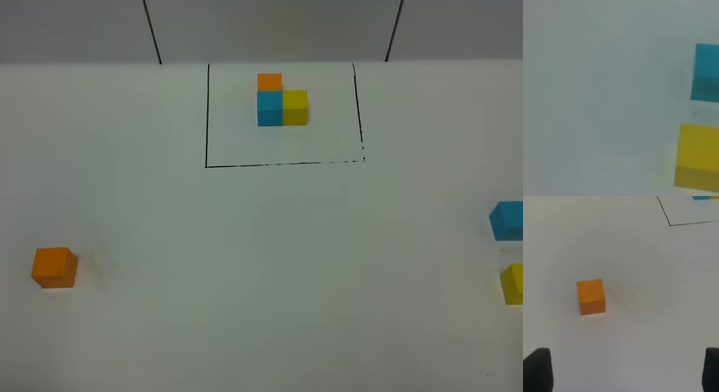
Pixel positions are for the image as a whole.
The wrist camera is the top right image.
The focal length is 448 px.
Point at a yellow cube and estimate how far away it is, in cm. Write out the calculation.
Location: (702, 157)
Endpoints: (698, 189), (707, 126)
Apparent span = √((707 - 698)² + (189 - 126)²) = 64 px
Actual span ≈ 5.2 cm
Distance from the camera = focal length · actual span / apparent span = 448 · 5.2 / 64 = 36.4 cm
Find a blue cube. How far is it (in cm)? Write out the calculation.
Location: (713, 73)
Endpoints: (713, 102), (718, 45)
Apparent span = √((718 - 713)² + (102 - 45)²) = 57 px
Actual span ≈ 5.4 cm
Distance from the camera = focal length · actual span / apparent span = 448 · 5.4 / 57 = 42.4 cm
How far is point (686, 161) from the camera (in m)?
0.35
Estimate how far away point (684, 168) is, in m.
0.35
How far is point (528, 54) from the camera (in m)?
0.46
